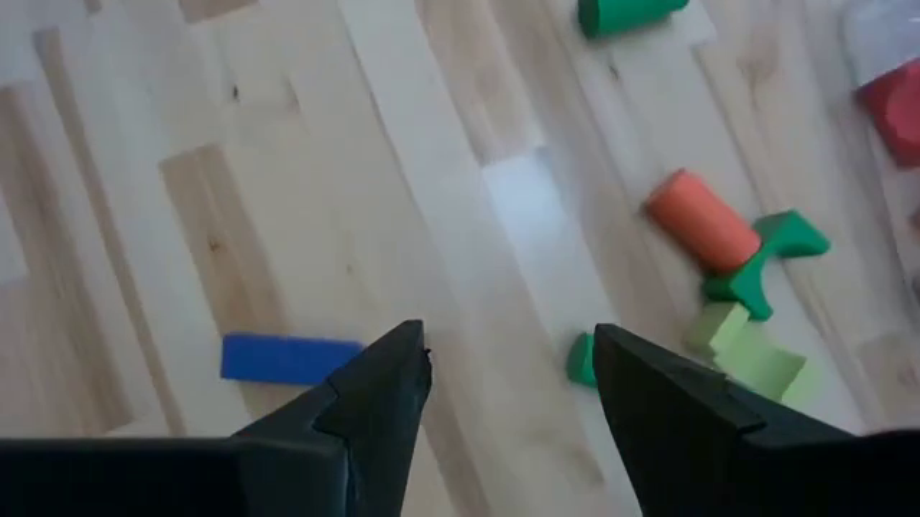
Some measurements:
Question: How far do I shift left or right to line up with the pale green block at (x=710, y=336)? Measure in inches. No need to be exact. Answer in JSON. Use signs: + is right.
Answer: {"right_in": 5}

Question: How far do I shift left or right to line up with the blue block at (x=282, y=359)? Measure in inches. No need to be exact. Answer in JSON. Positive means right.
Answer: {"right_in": -4}

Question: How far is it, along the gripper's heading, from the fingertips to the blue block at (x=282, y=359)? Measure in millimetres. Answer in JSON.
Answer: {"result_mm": 123}

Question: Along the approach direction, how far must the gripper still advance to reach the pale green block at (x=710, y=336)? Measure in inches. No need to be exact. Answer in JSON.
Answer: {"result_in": 5}

